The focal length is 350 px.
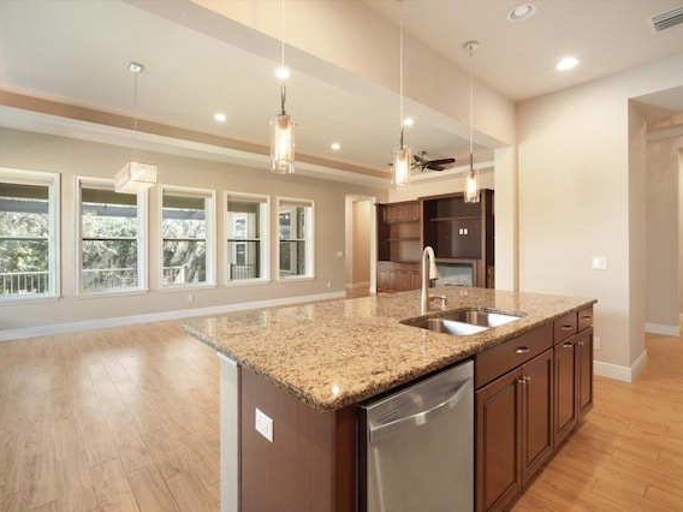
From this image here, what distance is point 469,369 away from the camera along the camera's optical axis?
139cm

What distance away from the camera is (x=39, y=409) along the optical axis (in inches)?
110

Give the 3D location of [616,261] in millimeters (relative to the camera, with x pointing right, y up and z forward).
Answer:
(2644, -51, 3347)

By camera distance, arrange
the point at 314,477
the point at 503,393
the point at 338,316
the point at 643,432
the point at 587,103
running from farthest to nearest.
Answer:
the point at 587,103
the point at 643,432
the point at 338,316
the point at 503,393
the point at 314,477

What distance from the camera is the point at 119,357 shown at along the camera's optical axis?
159 inches

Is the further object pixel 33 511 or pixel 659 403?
pixel 659 403

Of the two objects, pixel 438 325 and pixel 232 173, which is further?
pixel 232 173

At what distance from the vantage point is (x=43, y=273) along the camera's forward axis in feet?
16.4

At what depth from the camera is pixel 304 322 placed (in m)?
1.86

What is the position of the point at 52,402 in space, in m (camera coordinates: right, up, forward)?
(-2.41, -1.22, 2.92)

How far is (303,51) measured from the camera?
2.08m

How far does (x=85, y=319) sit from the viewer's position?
5.25m

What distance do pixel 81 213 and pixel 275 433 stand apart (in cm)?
555

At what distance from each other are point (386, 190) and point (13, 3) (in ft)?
24.7

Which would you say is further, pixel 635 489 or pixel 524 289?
pixel 524 289

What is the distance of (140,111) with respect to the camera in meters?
4.48

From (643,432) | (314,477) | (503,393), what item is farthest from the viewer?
(643,432)

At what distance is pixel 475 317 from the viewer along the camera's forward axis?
7.63 feet

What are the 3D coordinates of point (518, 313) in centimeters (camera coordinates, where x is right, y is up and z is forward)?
(108, -35, 212)

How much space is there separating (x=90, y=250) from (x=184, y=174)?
74.1 inches

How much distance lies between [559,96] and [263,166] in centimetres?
500

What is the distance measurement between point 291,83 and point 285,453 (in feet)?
11.6

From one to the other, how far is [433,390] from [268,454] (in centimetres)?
64
